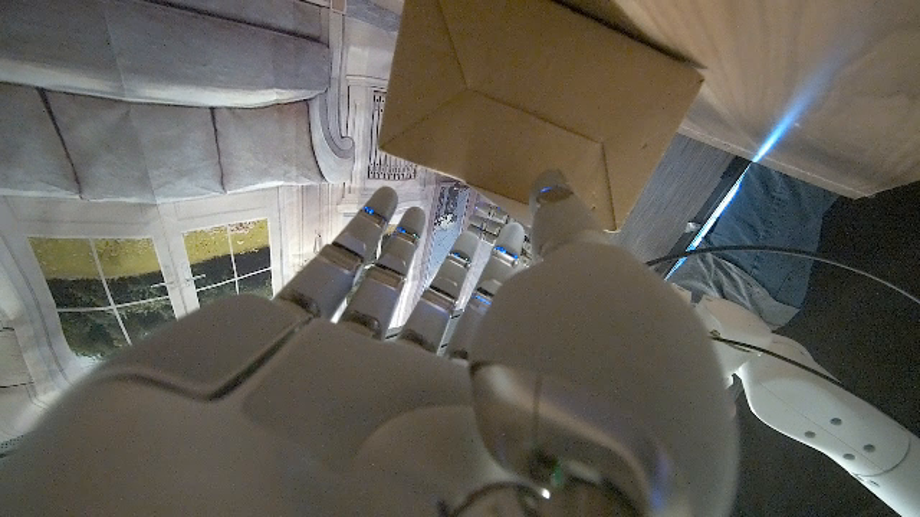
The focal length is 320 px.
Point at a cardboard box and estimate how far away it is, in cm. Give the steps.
Position in the image: (528, 94)
Opposite edges: (396, 47), (662, 154)
Size in pixels = √((662 − 396)² + (154 − 47)²) = 287 px
Physical size ≈ 14.4 cm
Distance = focal length × physical size ÷ size in pixels = 320 × 14.4 ÷ 287 = 16.1 cm
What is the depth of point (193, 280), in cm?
64.5
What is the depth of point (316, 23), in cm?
57.2
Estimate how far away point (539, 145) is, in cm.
16.8
